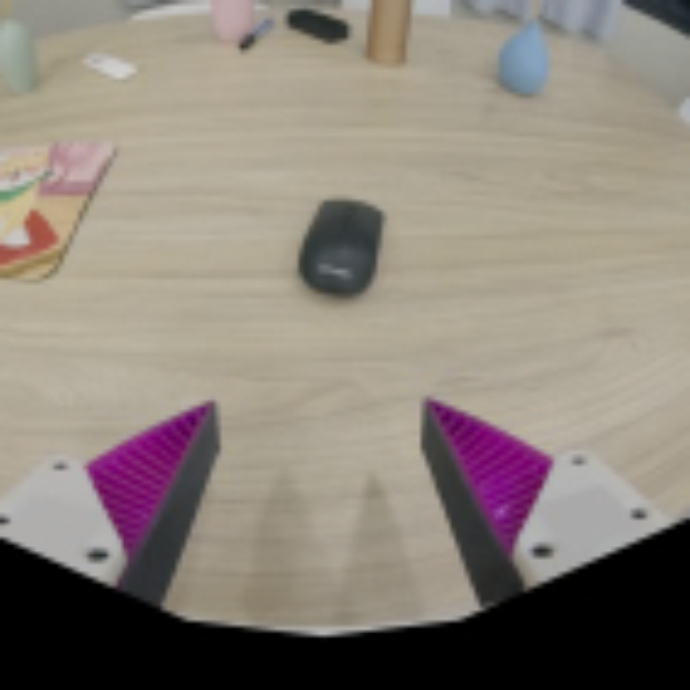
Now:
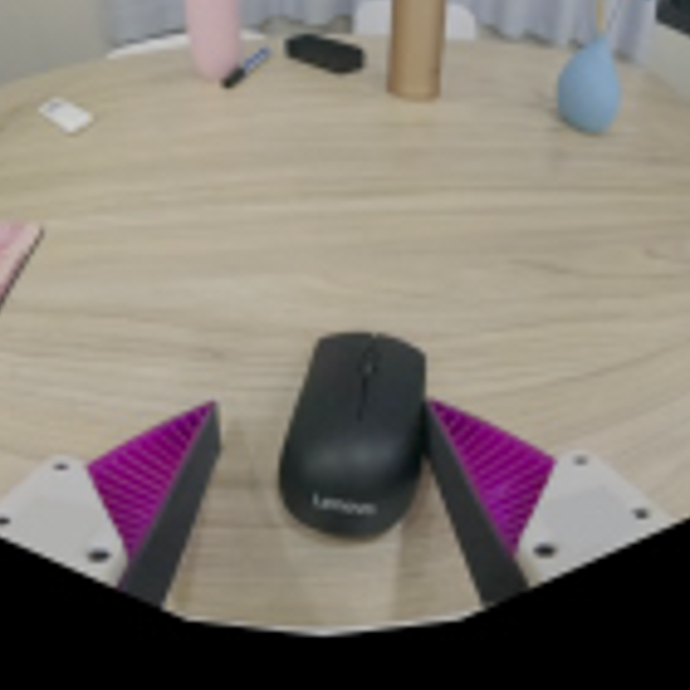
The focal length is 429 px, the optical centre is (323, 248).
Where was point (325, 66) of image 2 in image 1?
[319, 36]
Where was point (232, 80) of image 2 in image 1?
[246, 44]
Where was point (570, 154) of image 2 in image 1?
[500, 109]
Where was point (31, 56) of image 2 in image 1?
[47, 15]
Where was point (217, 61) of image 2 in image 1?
[235, 29]
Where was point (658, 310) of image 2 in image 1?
[548, 210]
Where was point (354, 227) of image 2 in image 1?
[338, 146]
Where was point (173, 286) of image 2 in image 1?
[224, 176]
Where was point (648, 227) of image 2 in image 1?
[554, 161]
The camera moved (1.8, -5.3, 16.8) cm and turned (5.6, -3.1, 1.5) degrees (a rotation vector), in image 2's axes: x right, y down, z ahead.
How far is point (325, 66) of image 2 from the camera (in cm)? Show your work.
Same point in image 1: (319, 36)
Lens distortion: too large to triangulate
Depth by eye ≈ 54.8 cm
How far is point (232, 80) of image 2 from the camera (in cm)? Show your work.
Same point in image 1: (246, 44)
Lens distortion: too large to triangulate
Depth by eye ≈ 50.9 cm
